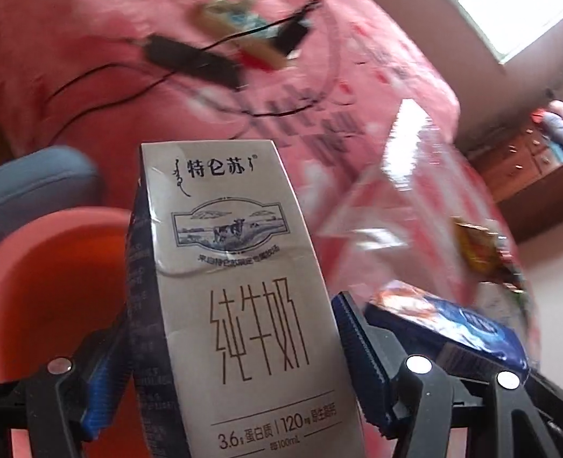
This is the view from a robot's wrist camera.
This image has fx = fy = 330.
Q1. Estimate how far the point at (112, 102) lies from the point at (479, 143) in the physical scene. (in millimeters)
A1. Close to 2769 millimeters.

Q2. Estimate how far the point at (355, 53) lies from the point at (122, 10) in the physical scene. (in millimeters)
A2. Close to 582 millimeters.

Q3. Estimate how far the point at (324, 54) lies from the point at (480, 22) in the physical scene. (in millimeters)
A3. Close to 2373 millimeters.

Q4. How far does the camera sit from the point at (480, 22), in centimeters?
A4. 190.4 centimeters or so.

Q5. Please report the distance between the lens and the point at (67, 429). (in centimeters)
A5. I'd say 4.8 centimeters.

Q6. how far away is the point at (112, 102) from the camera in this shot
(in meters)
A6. The camera is 0.295 meters from the point at (112, 102).

